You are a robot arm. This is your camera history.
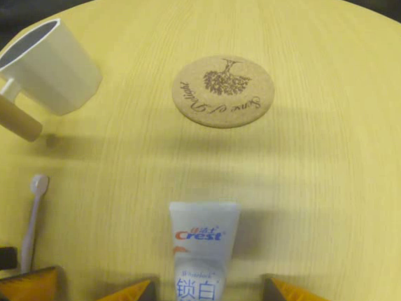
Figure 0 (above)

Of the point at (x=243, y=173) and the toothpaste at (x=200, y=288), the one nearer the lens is the toothpaste at (x=200, y=288).
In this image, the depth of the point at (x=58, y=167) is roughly 18.9 centimetres.
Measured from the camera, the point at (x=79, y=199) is 17.3 centimetres away.
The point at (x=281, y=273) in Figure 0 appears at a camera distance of 13.3 centimetres.
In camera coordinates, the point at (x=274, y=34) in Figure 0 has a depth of 23.2 centimetres.
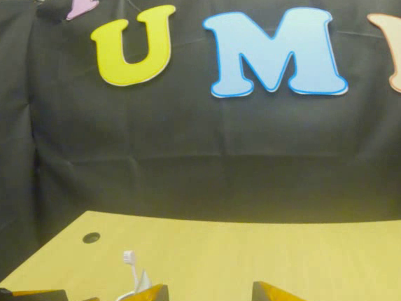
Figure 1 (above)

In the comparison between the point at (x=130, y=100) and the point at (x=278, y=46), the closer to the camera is the point at (x=278, y=46).
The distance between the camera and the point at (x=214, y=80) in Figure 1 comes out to 61.3 centimetres.
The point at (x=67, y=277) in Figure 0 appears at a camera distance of 14.6 centimetres.
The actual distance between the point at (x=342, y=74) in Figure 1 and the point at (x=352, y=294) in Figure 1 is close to 56.0 centimetres.
